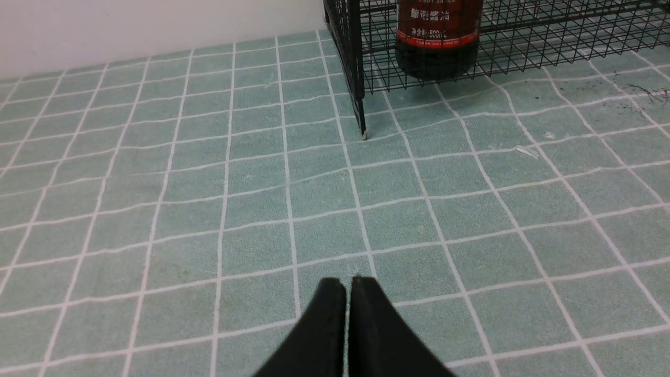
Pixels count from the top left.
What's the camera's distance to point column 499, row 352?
Roughly 0.248 meters from the viewpoint.

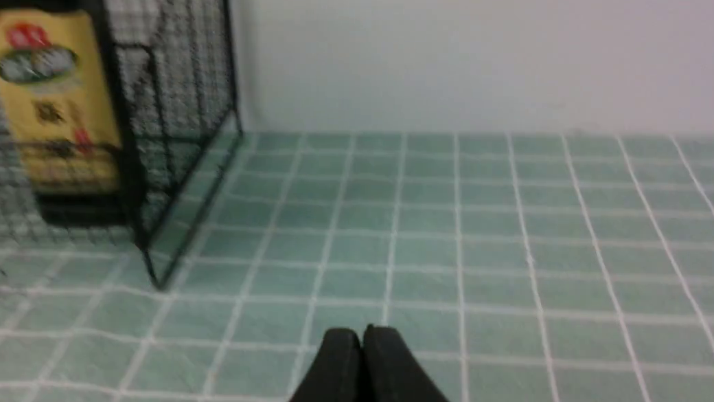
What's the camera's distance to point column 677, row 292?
Roughly 0.406 meters from the viewpoint.

